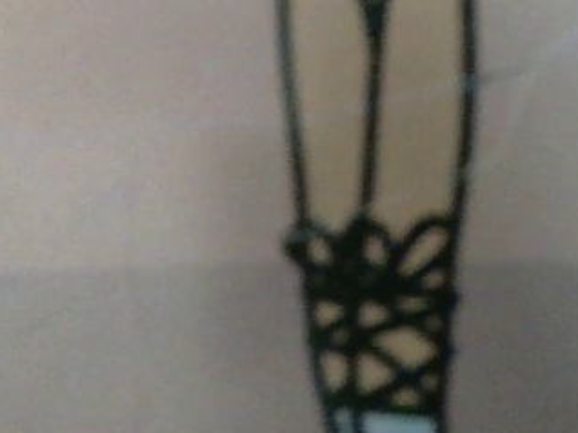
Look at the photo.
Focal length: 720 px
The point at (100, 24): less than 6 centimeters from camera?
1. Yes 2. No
2.
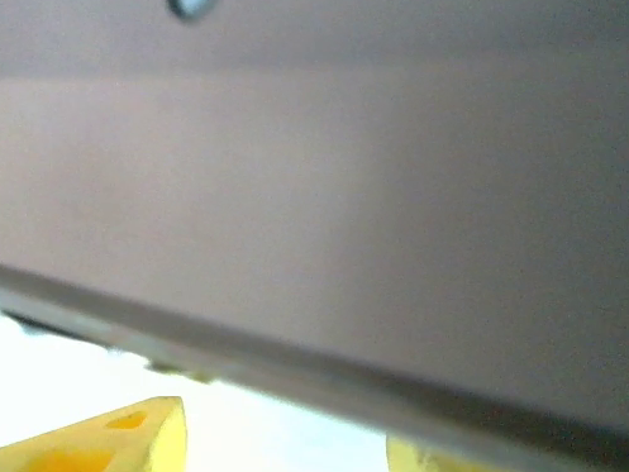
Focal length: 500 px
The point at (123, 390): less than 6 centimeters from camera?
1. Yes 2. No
2.
